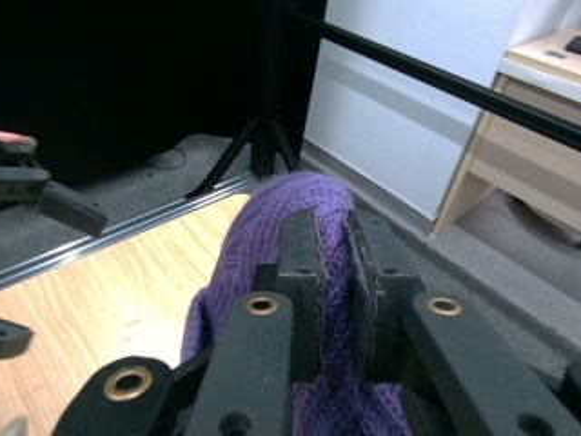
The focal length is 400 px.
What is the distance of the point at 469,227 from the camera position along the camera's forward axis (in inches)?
64.18

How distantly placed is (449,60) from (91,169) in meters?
1.407

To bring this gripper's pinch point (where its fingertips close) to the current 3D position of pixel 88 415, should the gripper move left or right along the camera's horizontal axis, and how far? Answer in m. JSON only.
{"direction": "left", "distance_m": 0.037}

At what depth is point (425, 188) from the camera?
4.959 ft

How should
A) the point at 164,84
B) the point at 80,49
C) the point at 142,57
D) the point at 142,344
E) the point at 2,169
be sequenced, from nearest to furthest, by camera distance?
the point at 2,169 → the point at 142,344 → the point at 80,49 → the point at 142,57 → the point at 164,84

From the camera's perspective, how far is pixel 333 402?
9.3 cm

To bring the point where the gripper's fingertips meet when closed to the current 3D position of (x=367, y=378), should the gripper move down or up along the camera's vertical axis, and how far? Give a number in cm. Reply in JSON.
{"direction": "down", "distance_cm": 2.7}

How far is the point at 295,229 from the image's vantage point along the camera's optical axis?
0.096m

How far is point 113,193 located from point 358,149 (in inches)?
41.20

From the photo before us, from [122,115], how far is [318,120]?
82.8 cm

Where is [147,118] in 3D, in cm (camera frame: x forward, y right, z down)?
(164.8, -59.2, -41.2)

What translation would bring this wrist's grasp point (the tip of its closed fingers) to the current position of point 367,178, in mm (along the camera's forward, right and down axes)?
(1604, 326, -177)

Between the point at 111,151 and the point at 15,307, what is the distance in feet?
4.091

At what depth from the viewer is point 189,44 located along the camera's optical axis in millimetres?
1568

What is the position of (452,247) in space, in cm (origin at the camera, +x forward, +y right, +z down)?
(152.8, 63.5, 11.7)

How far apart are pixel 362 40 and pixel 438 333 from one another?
1177 millimetres

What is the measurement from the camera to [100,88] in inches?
56.78

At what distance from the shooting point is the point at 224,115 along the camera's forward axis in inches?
74.31

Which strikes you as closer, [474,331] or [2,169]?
[474,331]

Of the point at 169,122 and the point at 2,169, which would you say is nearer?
the point at 2,169

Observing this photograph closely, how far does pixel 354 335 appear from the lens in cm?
9.0

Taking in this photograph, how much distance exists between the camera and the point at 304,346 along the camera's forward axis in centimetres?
7.9

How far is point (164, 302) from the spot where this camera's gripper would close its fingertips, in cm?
47.3

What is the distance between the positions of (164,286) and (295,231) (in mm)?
504

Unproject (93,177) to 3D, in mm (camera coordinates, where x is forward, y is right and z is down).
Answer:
(1648, -818, -170)

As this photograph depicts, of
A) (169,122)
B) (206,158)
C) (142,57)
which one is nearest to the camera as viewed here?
(142,57)

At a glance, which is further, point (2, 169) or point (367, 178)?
point (367, 178)
